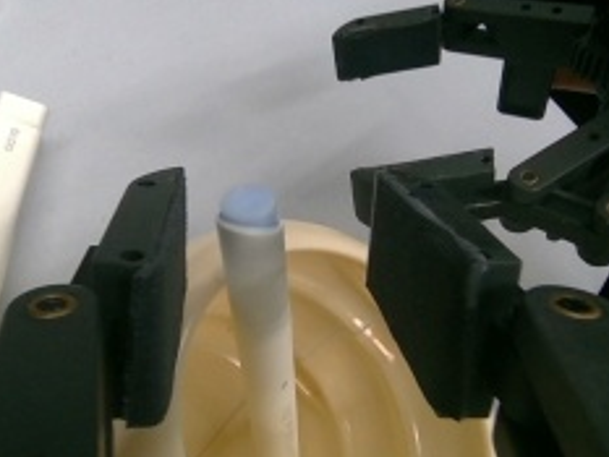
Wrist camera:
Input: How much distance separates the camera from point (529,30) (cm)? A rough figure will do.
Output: around 20 cm
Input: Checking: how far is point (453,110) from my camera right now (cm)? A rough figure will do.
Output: around 39 cm
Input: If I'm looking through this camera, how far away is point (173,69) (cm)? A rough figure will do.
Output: around 27 cm
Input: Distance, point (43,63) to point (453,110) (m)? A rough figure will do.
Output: around 0.26 m
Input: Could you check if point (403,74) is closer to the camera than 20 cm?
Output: no
